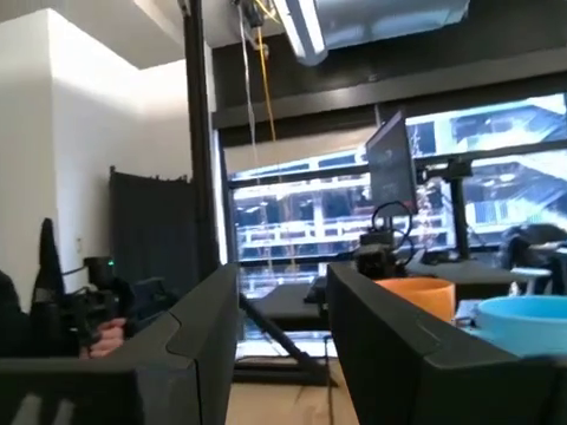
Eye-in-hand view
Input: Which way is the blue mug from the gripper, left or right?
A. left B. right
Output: B. right
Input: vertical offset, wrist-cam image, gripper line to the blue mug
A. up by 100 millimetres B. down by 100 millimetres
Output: B. down by 100 millimetres
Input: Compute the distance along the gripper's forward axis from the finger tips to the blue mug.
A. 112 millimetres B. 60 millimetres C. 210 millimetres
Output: A. 112 millimetres
